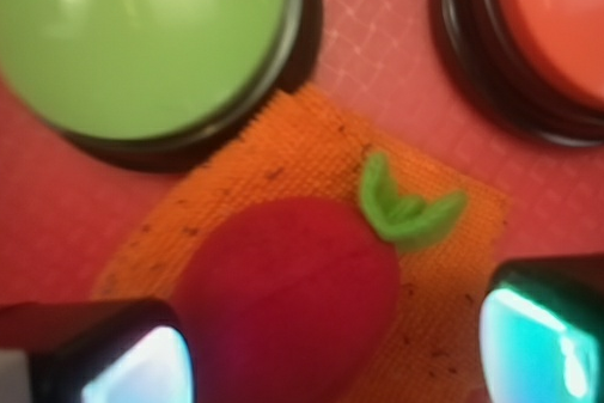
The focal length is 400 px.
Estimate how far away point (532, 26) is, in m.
0.089
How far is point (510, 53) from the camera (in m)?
0.097
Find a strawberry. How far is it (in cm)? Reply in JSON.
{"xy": [291, 309], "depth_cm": 7.1}
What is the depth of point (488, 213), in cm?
11.6
